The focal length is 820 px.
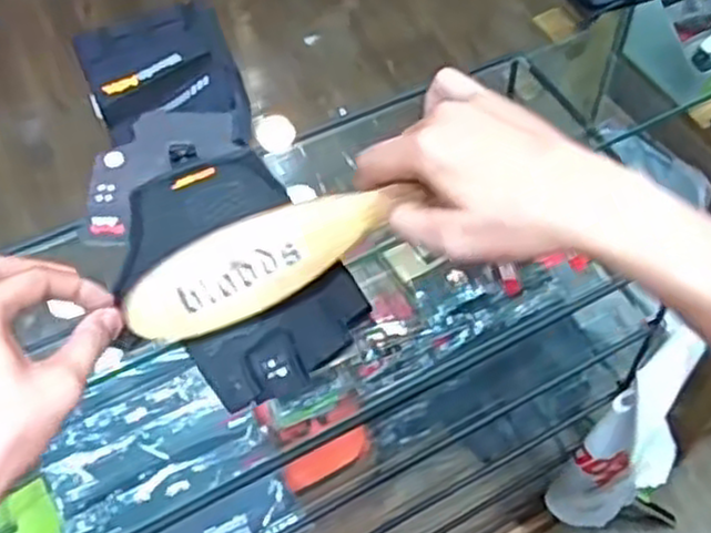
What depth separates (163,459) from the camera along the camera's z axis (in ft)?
3.543

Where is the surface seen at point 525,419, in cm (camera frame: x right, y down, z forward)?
(33.0, 29.4, 158.5)

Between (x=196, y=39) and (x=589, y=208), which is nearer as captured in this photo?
(x=589, y=208)

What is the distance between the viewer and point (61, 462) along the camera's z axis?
3.531 ft

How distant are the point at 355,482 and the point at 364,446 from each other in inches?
2.44

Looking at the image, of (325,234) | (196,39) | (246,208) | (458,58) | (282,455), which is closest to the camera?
(325,234)

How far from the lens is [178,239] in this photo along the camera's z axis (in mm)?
503

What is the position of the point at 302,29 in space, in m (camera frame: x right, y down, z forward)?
(-0.165, -0.745, 2.541)

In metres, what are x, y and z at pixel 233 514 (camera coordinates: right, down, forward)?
(-0.148, 0.305, 1.052)

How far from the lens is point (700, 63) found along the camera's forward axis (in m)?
1.070

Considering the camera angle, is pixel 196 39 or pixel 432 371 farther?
pixel 432 371

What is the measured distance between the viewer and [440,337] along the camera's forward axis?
1125 millimetres

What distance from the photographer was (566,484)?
1279 millimetres

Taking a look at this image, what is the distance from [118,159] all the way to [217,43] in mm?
115

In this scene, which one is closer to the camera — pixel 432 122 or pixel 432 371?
pixel 432 122

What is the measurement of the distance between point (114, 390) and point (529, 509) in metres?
0.808

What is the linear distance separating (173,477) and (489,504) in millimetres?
685

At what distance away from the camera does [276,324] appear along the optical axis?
0.467m

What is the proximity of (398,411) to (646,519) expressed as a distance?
64.6 centimetres

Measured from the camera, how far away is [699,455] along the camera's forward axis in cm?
155.8

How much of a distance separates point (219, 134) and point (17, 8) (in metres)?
2.061

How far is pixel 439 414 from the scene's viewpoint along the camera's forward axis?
1.506m

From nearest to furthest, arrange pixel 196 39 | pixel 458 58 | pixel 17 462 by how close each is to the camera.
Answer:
pixel 17 462 < pixel 196 39 < pixel 458 58
